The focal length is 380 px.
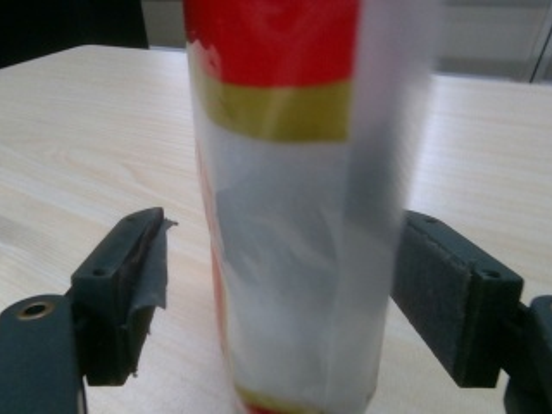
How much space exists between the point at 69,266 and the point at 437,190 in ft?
0.826

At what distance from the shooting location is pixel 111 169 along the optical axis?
308 mm

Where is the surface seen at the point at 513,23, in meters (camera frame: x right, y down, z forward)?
(0.783, -0.611, 1.317)

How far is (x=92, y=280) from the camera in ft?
0.215

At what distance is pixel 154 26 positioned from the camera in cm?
168.4

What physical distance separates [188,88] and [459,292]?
1.451 feet

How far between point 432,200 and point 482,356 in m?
0.208

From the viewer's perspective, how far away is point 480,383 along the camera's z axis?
76mm

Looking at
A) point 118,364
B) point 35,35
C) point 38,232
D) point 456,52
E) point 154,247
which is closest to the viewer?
point 118,364

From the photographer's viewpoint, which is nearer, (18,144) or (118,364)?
(118,364)

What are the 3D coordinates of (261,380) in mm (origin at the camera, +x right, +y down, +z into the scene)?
(-4, 41, 88)

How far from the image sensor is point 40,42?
103.2cm

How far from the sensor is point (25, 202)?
27.1 centimetres

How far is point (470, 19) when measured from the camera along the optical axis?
52.79 inches

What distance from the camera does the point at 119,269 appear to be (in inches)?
2.73

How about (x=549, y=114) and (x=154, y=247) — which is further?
(x=549, y=114)

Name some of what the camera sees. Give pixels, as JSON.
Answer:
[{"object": "pouch", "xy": [299, 199]}]

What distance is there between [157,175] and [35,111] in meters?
0.239
